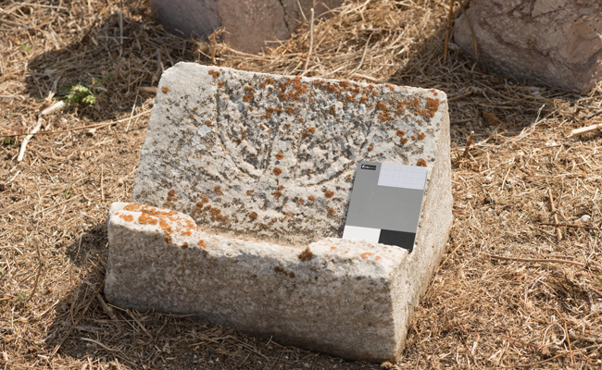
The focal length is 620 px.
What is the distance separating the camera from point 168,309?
9.07 feet

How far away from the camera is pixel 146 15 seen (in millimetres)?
4945

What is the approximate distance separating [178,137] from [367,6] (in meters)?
2.67

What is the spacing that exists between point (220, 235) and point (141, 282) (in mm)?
404

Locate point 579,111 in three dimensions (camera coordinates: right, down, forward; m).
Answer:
(1.76, -0.47, 3.95)

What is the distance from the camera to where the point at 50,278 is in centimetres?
310

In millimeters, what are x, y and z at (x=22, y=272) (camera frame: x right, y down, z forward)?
(-1405, 442, 3148)

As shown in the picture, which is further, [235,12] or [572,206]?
[235,12]

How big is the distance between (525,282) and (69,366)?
2075mm

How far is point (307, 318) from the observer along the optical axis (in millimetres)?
2559

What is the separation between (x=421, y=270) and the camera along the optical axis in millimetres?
2738

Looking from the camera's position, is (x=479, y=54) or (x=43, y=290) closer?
(x=43, y=290)

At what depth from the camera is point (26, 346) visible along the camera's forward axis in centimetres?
278

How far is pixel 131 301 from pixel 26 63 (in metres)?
2.81

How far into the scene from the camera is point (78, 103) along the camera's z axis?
4.36 meters

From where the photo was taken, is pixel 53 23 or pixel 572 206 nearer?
pixel 572 206

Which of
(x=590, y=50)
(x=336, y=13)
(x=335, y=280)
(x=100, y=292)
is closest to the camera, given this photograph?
(x=335, y=280)

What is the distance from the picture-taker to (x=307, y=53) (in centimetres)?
466

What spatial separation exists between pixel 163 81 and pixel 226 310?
111cm

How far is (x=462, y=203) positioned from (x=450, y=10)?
1.59 m

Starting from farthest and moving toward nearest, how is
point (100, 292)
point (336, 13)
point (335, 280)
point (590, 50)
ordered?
point (336, 13), point (590, 50), point (100, 292), point (335, 280)

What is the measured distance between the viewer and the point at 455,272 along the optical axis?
3.04 m

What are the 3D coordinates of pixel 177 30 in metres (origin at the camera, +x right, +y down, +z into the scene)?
(-0.94, -1.18, 4.75)
